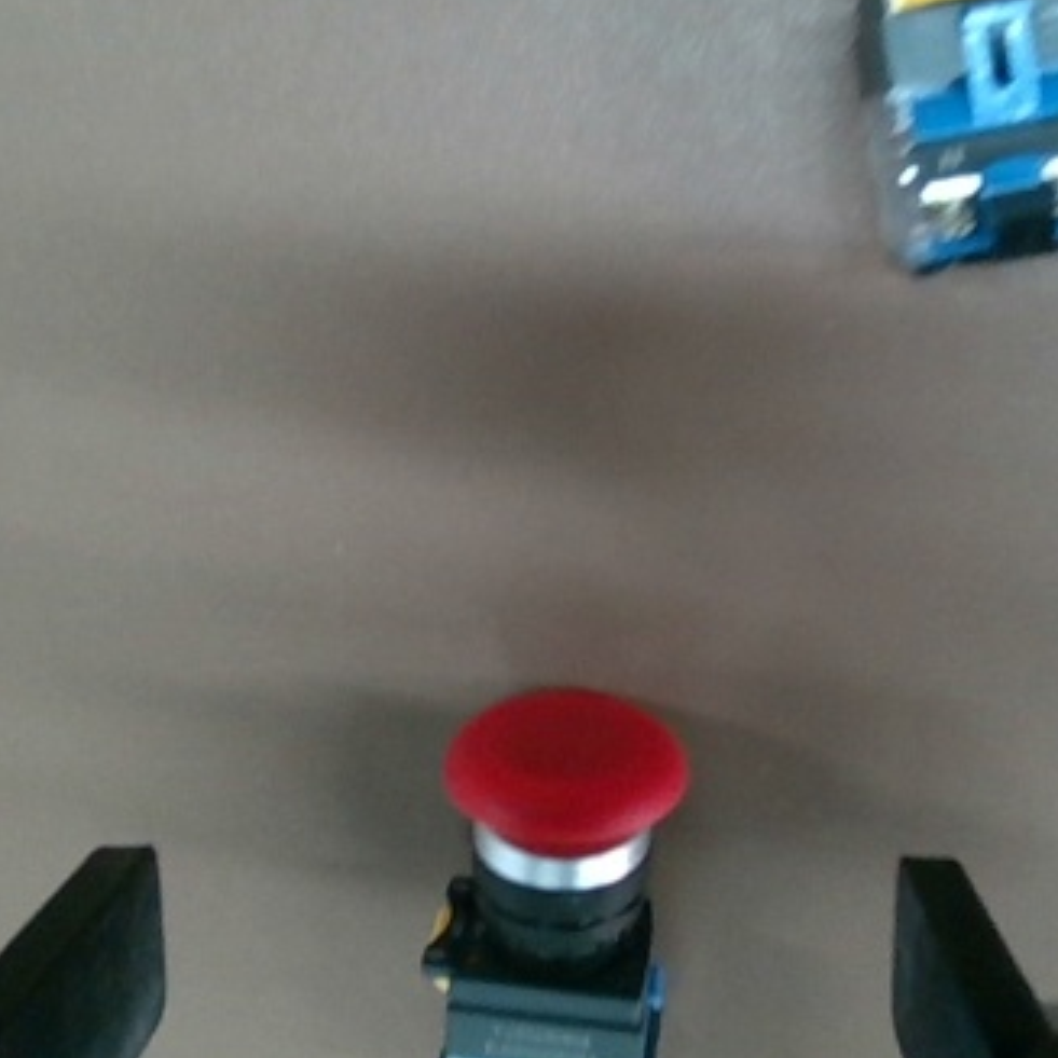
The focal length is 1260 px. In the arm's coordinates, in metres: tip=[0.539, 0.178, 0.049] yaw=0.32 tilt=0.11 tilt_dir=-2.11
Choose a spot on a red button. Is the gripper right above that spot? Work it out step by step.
Red button: pixel (567, 768)
Going straight down, the gripper lands at: (566, 788)
Error right in the image: about -0.001 m
Error up in the image: about 0.001 m
Image right, in the arm's axes = (cos(yaw), sin(yaw)) = (cos(0.32), sin(0.32)) = (0.949, 0.315)
Image up, in the arm's axes = (-sin(yaw), cos(yaw)) = (-0.315, 0.949)
Move = error right * image right + error up * image up = -0.001 * (0.949, 0.315) + 0.001 * (-0.315, 0.949) = (-0.001, 0.001) m
New position = tip + move = (0.539, 0.178) + (-0.001, 0.001) = (0.538, 0.179) m
Distance to move = sqrt((-0.001)^2 + 0.001^2) = 0.001 m
Lined up (within 0.02 m)? 0.001 < 0.02, so yes
